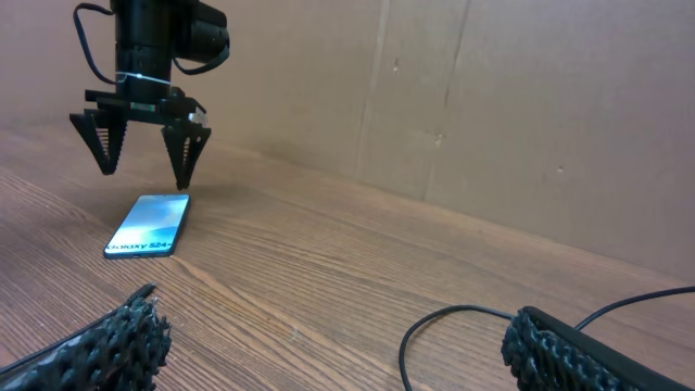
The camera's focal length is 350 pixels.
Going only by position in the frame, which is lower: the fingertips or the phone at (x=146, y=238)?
the fingertips
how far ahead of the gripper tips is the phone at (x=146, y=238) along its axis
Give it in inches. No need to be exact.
~12 inches
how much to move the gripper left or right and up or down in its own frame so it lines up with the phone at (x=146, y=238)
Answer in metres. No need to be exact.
0.25 metres left, 0.16 metres down
